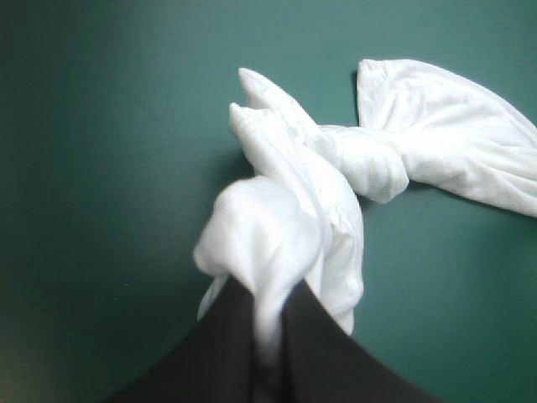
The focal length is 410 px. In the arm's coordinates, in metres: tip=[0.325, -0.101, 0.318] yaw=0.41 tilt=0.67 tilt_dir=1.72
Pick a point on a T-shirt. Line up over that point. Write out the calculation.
T-shirt: at (435, 135)
Where the gripper would land: (210, 297)
Offset right in the picture ≈ 0.221 m
Offset up in the picture ≈ 0.152 m
Picture right, in the arm's axes = (cos(yaw), sin(yaw)) = (cos(0.41), sin(0.41)) = (0.917, 0.399)
Picture up, in the arm's axes = (-sin(yaw), cos(yaw)) = (-0.399, 0.917)
Move = offset right · picture right + offset up · picture up = 0.221 · (0.917, 0.399) + 0.152 · (-0.399, 0.917) = (0.142, 0.228) m
Goal = tip + move = (0.325, -0.101) + (0.142, 0.228) = (0.467, 0.127) m
Distance to move = √(0.142² + 0.228²) = 0.269 m
Lined up to begin with (within 0.02 m)? 0.269 ≥ 0.02, so no
